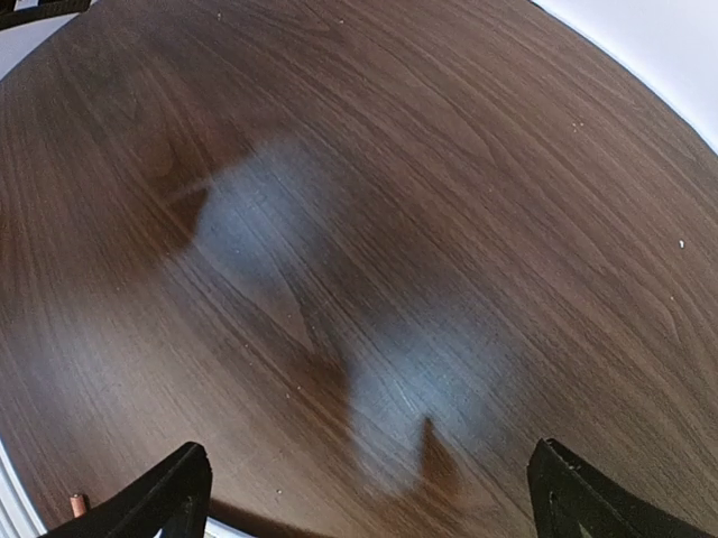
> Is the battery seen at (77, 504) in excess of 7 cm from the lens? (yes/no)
yes
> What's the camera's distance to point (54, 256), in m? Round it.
0.25 m
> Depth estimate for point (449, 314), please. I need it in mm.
230 mm
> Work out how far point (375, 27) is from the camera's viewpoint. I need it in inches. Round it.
13 in
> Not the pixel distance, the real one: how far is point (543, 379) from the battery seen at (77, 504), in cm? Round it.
33 cm
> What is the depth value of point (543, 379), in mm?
215 mm
